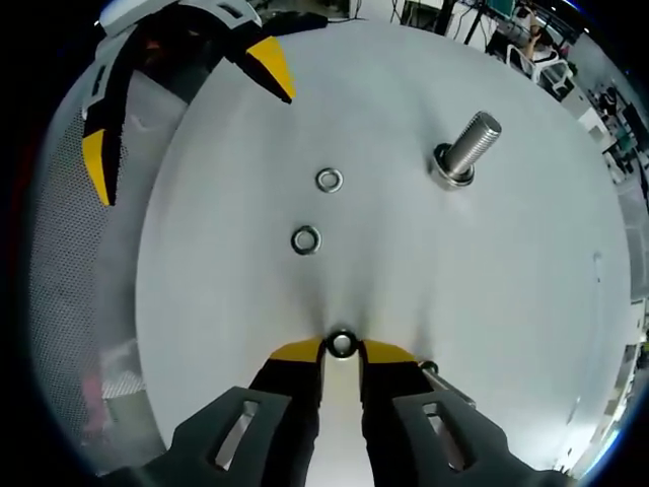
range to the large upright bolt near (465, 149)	10.5cm
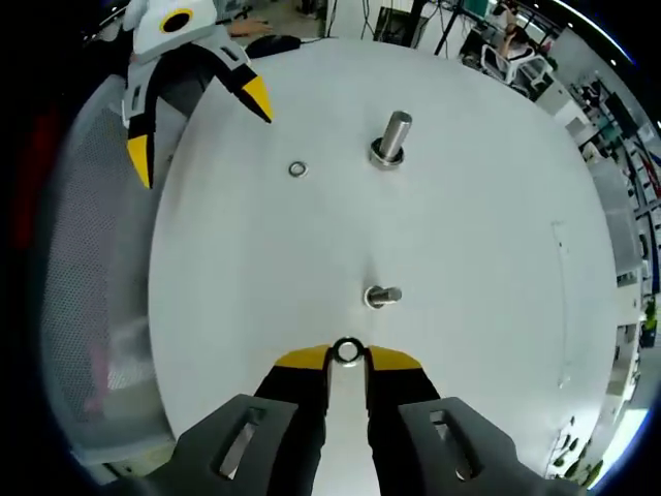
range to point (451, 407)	5.3cm
